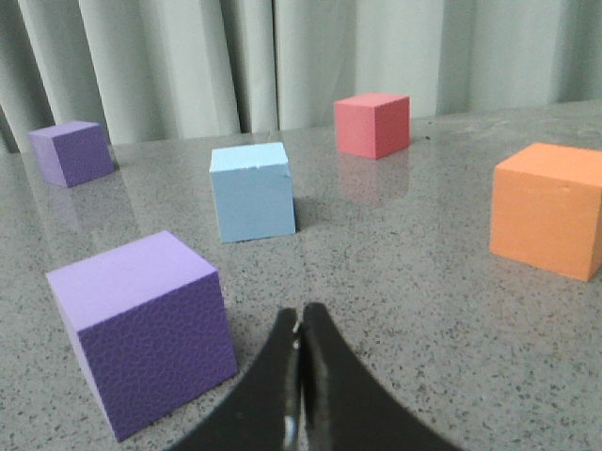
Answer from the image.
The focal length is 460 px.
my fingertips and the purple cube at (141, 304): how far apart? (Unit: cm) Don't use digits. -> ten centimetres
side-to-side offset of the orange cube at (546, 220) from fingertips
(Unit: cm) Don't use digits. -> fourteen centimetres right
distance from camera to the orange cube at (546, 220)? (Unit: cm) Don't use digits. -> twenty-eight centimetres
